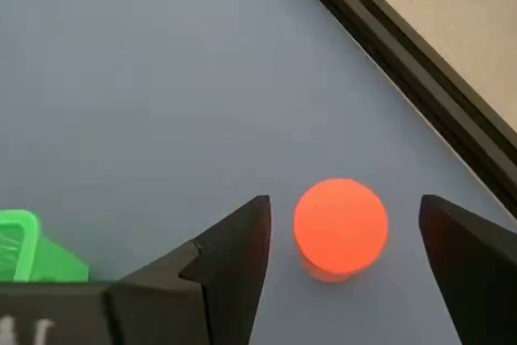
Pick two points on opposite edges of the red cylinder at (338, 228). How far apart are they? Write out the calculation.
Real span ≈ 2.7 cm
Endpoints: (296, 243), (386, 212)
Apparent span = √((386 - 296)² + (243 - 212)²) = 95 px
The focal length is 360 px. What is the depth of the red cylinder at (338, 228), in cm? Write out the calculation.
Depth = focal length · real span / apparent span = 360 · 2.7 / 95 = 10.2 cm
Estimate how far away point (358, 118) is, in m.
0.18
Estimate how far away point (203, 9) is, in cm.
20.8
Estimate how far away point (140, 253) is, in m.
0.16
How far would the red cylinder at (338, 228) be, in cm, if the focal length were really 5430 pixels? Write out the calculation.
Depth = focal length · real span / apparent span = 5430 · 2.7 / 95 = 154.3 cm
